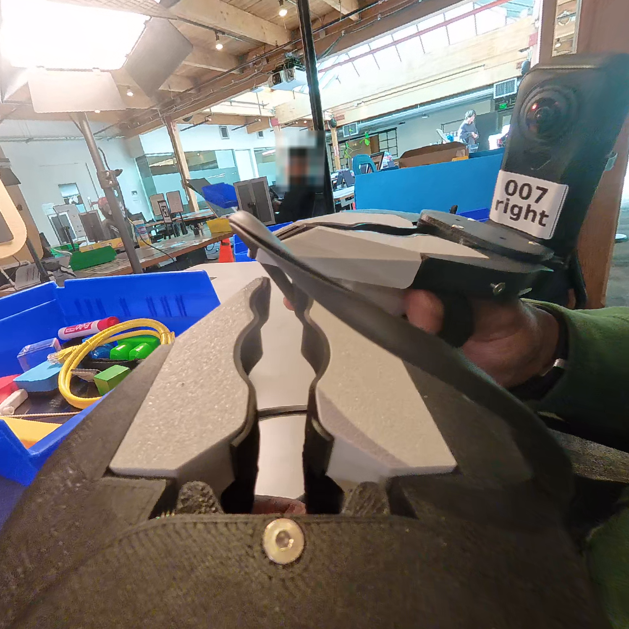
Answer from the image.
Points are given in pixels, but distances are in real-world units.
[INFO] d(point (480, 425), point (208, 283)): 31 cm
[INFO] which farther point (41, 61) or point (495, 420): point (41, 61)
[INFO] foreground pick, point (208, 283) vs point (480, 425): point (480, 425)
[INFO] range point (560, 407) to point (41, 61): 93 cm
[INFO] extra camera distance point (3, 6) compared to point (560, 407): 21 cm
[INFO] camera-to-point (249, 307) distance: 11 cm
